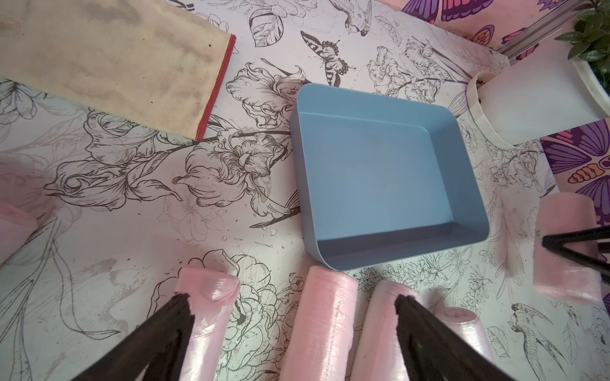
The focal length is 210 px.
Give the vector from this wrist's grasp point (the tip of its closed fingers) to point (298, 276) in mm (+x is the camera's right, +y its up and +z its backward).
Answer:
(3, -34, -121)

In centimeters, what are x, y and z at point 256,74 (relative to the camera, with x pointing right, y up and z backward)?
(-4.7, 12.5, -25.6)

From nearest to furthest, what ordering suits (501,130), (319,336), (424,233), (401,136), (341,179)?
(319,336)
(341,179)
(424,233)
(401,136)
(501,130)

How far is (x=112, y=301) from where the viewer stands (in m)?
0.16

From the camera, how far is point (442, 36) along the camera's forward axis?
448 millimetres

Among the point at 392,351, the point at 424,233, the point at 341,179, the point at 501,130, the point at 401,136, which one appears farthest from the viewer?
the point at 501,130

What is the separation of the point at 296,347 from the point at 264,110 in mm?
221

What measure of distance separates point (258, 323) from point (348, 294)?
84mm

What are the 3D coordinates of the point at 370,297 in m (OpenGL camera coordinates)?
(0.085, -0.117, -0.241)

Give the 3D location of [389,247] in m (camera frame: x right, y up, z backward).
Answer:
(0.115, -0.069, -0.261)

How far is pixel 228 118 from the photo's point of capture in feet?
0.75

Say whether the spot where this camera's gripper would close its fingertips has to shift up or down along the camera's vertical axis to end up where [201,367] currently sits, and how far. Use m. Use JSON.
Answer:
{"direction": "down", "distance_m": 0.059}

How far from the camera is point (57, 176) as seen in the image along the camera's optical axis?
0.17 m

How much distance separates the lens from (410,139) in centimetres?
32.8

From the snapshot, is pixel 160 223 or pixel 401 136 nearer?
pixel 160 223

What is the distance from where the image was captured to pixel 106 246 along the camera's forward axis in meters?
0.17

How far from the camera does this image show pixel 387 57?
36.0cm

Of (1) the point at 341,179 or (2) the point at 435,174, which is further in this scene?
(2) the point at 435,174

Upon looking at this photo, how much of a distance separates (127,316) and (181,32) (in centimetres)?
24.6

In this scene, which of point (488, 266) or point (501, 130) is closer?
point (488, 266)

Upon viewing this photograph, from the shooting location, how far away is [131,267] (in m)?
0.17

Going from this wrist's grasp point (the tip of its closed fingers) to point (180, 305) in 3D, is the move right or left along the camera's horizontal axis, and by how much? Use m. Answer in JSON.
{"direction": "left", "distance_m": 0.048}

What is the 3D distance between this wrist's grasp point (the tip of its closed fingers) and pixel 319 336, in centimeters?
9.5

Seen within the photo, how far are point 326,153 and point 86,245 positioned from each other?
23.4 cm

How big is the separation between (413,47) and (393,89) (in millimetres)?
123

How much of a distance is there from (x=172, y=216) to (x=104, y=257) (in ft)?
0.17

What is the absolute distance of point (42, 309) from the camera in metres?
0.15
